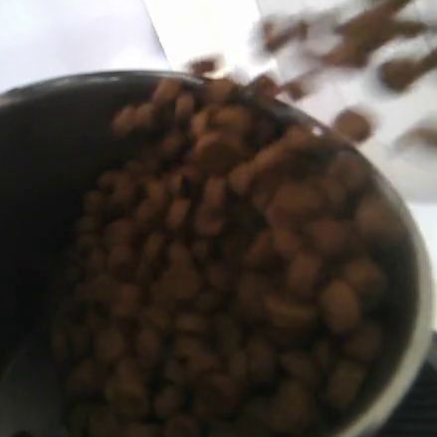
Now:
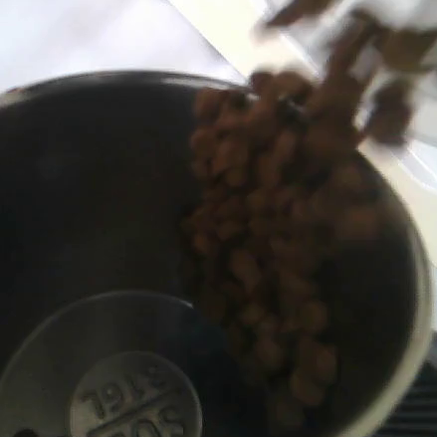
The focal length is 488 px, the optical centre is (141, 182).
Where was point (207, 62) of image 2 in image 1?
[148, 49]
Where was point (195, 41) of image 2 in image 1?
[144, 24]
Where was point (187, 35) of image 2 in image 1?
[139, 15]
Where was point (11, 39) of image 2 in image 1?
out of view
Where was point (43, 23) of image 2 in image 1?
out of view
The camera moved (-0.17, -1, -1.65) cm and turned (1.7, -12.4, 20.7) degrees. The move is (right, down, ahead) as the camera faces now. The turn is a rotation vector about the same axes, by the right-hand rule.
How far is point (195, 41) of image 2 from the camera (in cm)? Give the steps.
In image 1: (144, 24)
Lens distortion: small
With the camera's turn undone = (144, 24) rotated by (-1.7, 12.4, -20.7) degrees = (194, 28)
Parallax in y = 28 - 41 = -13 px
Pixels from centre = 28 - 182 = -154 px
Depth = (focal length × move down - pixels from centre × move ahead) / parallax = (488 × (-1) - (-154) × (-1.65)) / (-13) = (-488 - 254.1) / (-13) = -742.1 / (-13) = 57.1 cm
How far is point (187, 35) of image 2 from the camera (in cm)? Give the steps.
In image 1: (139, 15)
Lens distortion: small
With the camera's turn undone = (139, 15) rotated by (-1.7, 12.4, -20.7) degrees = (186, 22)
Parallax in y = 22 - 35 = -13 px
Pixels from centre = 22 - 182 = -160 px
Depth = (focal length × move down - pixels from centre × move ahead) / parallax = (488 × (-1) - (-160) × (-1.65)) / (-13) = (-488 - 264) / (-13) = -752 / (-13) = 57.8 cm
